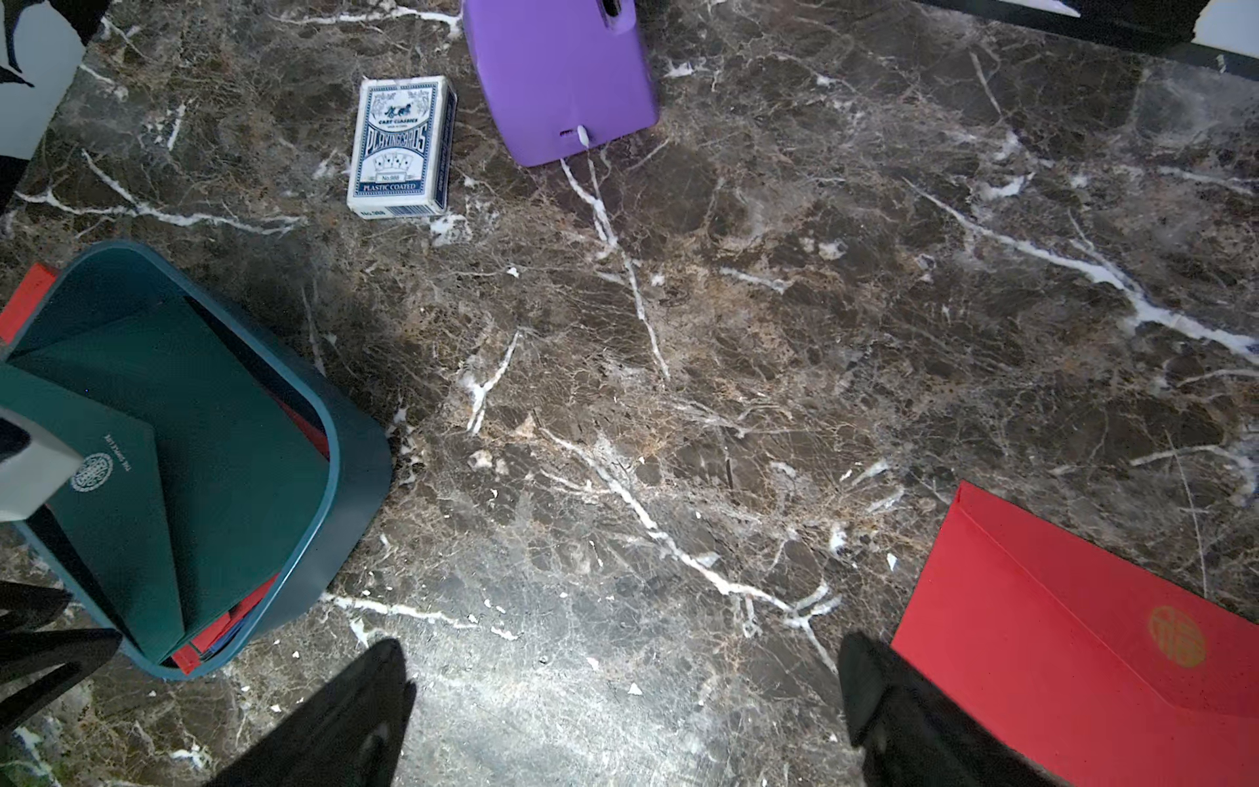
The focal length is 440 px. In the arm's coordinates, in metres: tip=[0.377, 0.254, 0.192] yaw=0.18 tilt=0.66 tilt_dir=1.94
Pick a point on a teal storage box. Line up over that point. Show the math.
Teal storage box: pixel (120, 307)
Where the gripper would land: (667, 550)
Gap right in the picture ≈ -0.372 m
Gap up in the picture ≈ 0.147 m
Picture right, in the arm's axes = (cos(yaw), sin(yaw)) = (cos(0.18), sin(0.18)) = (0.984, 0.179)
Picture up, in the arm's axes = (-sin(yaw), cos(yaw)) = (-0.179, 0.984)
Move = gap right · picture right + gap up · picture up = -0.372 · (0.984, 0.179) + 0.147 · (-0.179, 0.984) = (-0.392, 0.078) m
Target = tip + move = (0.377, 0.254) + (-0.392, 0.078) = (-0.015, 0.332) m
Length of the move = √((-0.392)² + 0.078²) = 0.400 m
Lined up already (within 0.02 m)? 0.400 ≥ 0.02, so no
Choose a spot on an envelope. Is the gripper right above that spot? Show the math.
Envelope: pixel (1099, 667)
Where the gripper would land: (667, 550)
Gap right in the picture ≈ 0.227 m
Gap up in the picture ≈ -0.050 m
Picture right, in the arm's axes = (cos(yaw), sin(yaw)) = (cos(0.18), sin(0.18)) = (0.984, 0.179)
Picture up, in the arm's axes = (-sin(yaw), cos(yaw)) = (-0.179, 0.984)
Move = gap right · picture right + gap up · picture up = 0.227 · (0.984, 0.179) + (-0.050) · (-0.179, 0.984) = (0.232, -0.009) m
Target = tip + move = (0.377, 0.254) + (0.232, -0.009) = (0.609, 0.245) m
Length of the move = √(0.232² + (-0.009)²) = 0.232 m
Lined up (within 0.02 m)? 0.232 ≥ 0.02, so no
